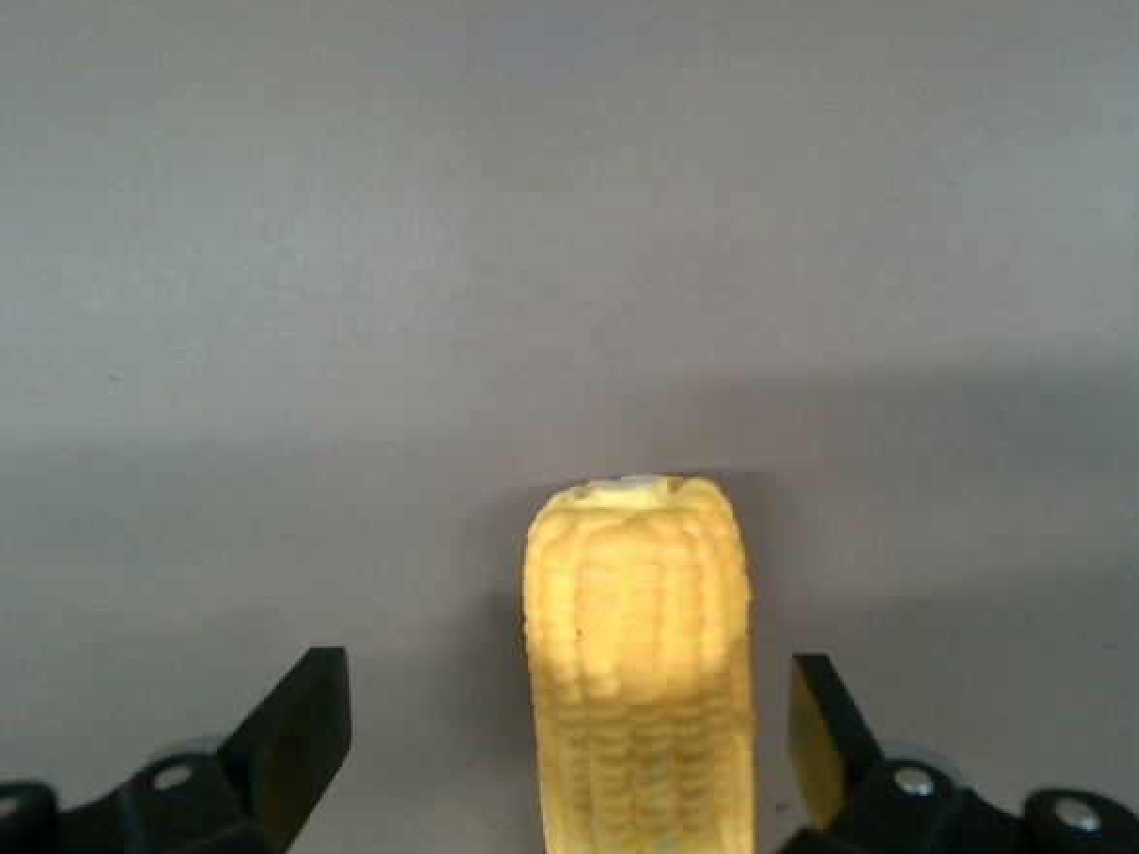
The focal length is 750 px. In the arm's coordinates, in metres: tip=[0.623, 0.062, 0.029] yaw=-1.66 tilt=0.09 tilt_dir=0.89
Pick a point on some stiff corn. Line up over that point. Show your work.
Stiff corn: pixel (639, 674)
Where the gripper would land: (576, 670)
Gap right in the image ≈ 0.015 m
Gap up in the image ≈ 0.004 m
Image right, in the arm's axes = (cos(yaw), sin(yaw)) = (cos(-1.66), sin(-1.66)) = (-0.089, -0.996)
Image up, in the arm's axes = (-sin(yaw), cos(yaw)) = (0.996, -0.089)
Move = gap right × image right + gap up × image up = 0.015 × (-0.089, -0.996) + 0.004 × (0.996, -0.089) = (0.003, -0.015) m
Goal = tip + move = (0.623, 0.062) + (0.003, -0.015) = (0.626, 0.047) m
Length of the move = √(0.003² + (-0.015)²) = 0.015 m
Lined up to begin with (within 0.02 m)? 0.015 < 0.02, so yes
